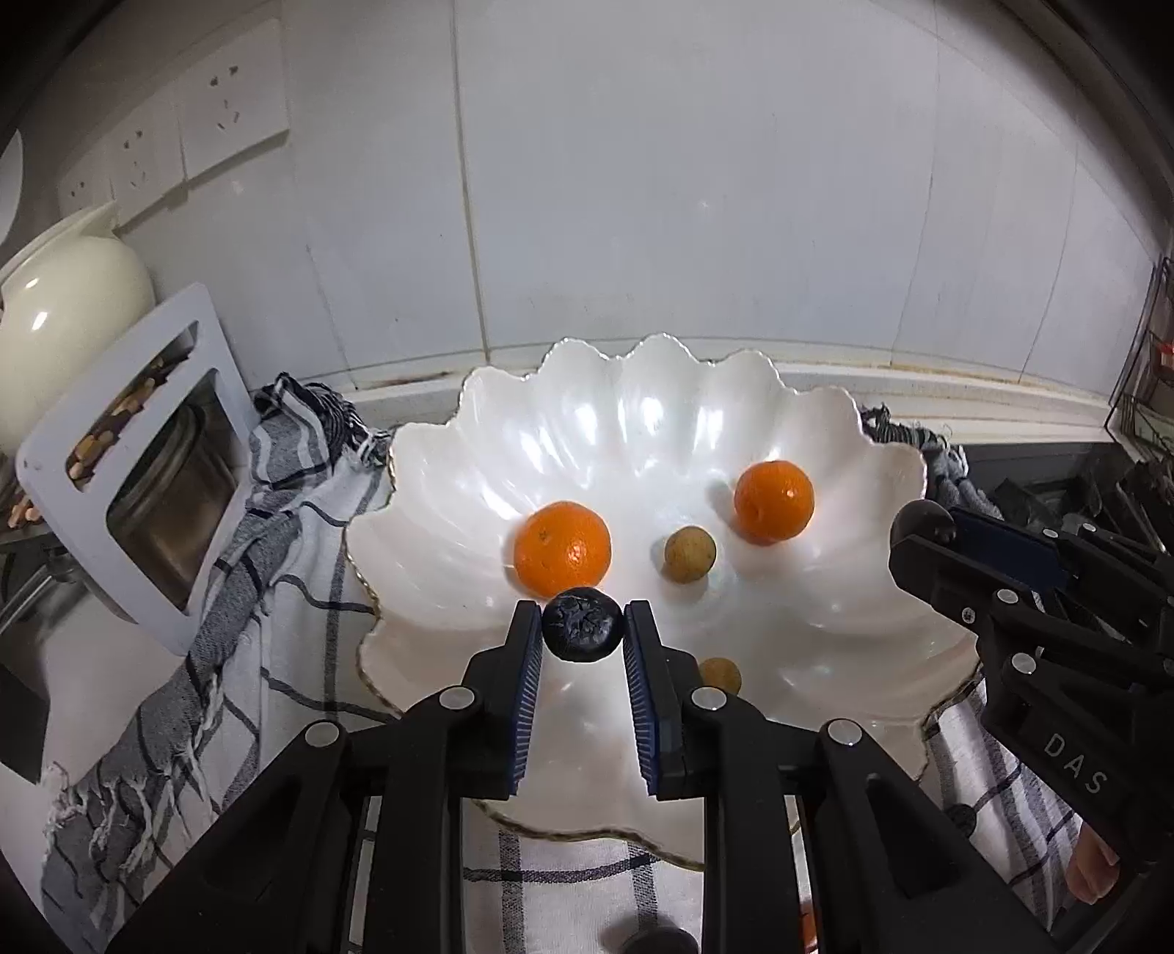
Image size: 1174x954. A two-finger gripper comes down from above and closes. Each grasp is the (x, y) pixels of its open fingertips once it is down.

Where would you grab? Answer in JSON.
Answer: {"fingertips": [[643, 548], [729, 578]]}

